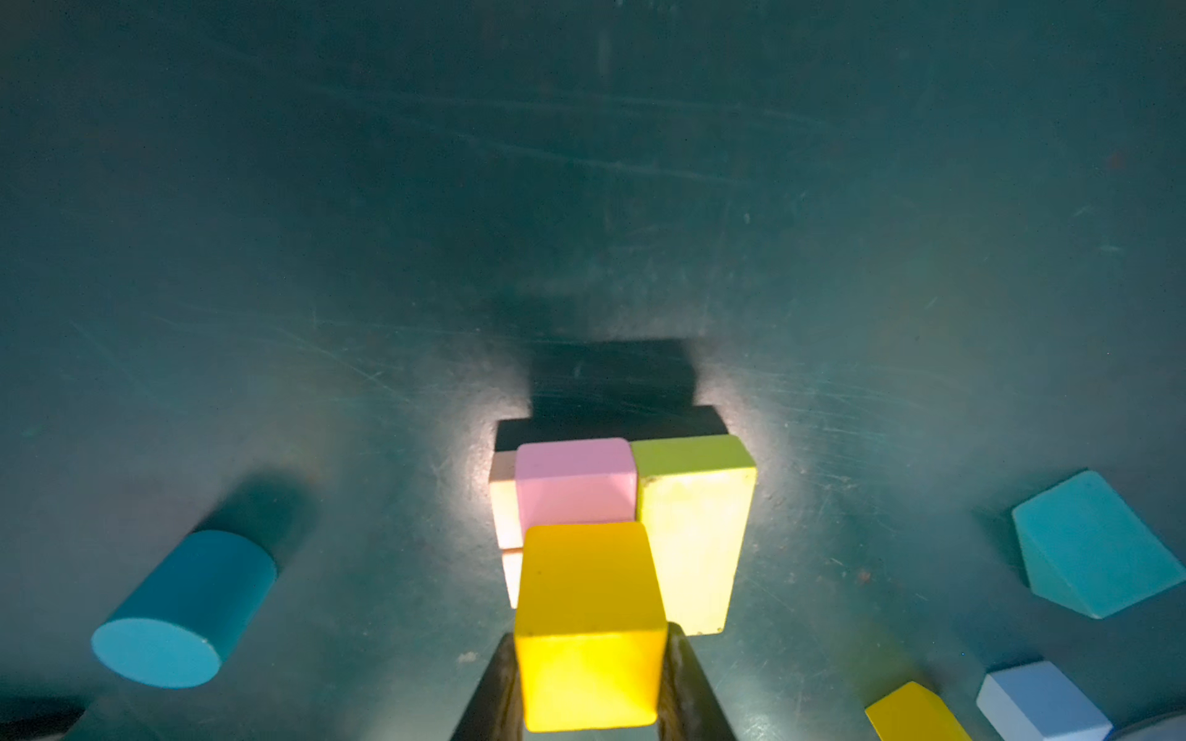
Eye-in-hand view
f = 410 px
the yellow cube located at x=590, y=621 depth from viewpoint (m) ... 0.08
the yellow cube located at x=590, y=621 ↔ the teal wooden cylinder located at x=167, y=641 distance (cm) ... 12
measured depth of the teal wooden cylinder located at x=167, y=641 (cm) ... 11
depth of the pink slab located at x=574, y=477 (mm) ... 101
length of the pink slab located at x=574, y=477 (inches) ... 1
